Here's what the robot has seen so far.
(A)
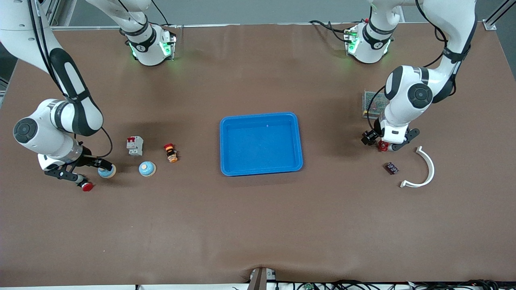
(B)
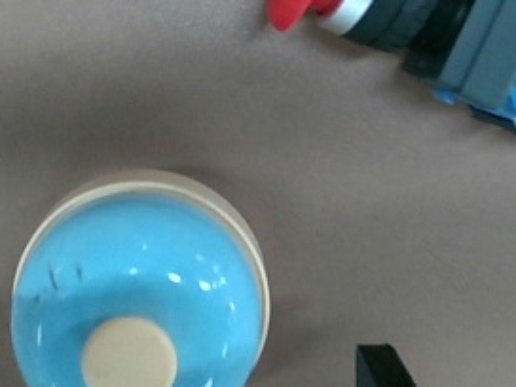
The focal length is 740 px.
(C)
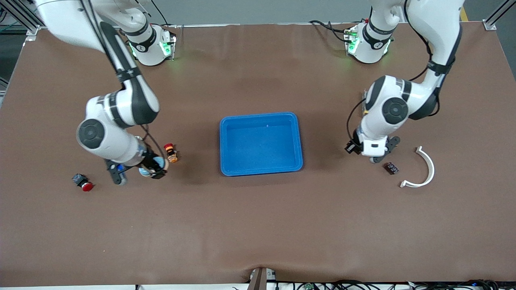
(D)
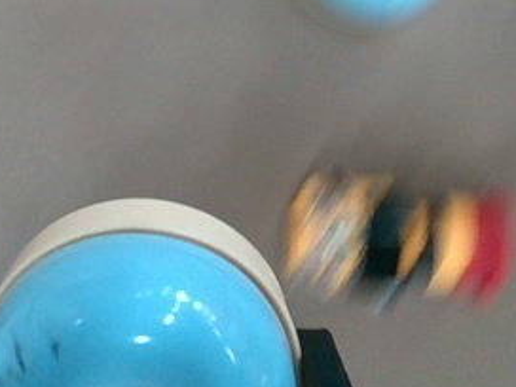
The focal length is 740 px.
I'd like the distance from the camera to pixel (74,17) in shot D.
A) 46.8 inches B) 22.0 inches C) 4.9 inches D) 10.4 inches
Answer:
D
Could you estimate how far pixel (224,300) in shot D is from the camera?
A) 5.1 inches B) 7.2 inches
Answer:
A
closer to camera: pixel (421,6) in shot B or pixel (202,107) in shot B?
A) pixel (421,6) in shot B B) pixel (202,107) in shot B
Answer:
A
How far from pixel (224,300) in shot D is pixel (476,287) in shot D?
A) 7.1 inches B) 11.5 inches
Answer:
A
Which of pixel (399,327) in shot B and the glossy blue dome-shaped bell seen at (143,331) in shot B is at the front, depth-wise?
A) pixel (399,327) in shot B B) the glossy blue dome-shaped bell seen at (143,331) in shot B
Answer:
B
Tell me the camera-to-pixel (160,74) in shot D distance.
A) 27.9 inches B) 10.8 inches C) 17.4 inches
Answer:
B
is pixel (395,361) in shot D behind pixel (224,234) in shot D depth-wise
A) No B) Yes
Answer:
B
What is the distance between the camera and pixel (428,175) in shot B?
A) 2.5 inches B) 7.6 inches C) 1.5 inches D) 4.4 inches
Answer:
B
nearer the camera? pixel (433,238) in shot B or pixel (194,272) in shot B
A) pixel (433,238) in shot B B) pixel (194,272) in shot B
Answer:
B
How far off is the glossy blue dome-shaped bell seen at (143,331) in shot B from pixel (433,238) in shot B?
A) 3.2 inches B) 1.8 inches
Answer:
A
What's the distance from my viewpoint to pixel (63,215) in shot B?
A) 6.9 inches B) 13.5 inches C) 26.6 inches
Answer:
A
